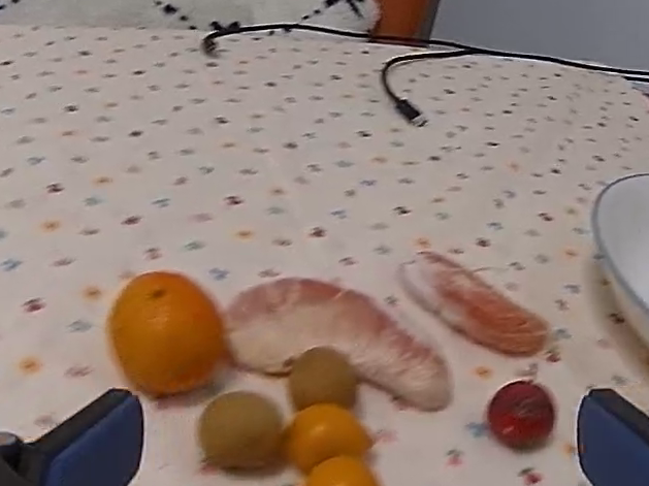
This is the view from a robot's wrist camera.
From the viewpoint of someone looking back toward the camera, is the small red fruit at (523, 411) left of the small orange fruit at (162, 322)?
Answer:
Yes
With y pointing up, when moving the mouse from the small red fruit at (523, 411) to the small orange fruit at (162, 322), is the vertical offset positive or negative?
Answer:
Positive
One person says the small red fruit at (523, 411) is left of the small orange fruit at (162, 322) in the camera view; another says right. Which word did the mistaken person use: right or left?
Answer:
Left
